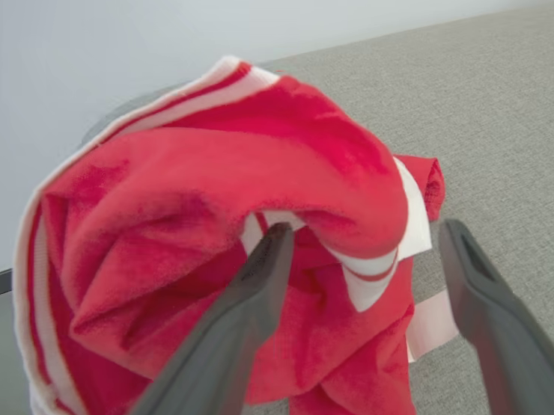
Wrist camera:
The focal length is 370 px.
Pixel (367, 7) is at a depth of 19 in.
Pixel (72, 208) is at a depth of 4 in.
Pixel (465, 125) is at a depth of 10 in.
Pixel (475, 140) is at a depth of 10 in.
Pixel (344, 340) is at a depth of 5 in.
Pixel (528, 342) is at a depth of 2 in.
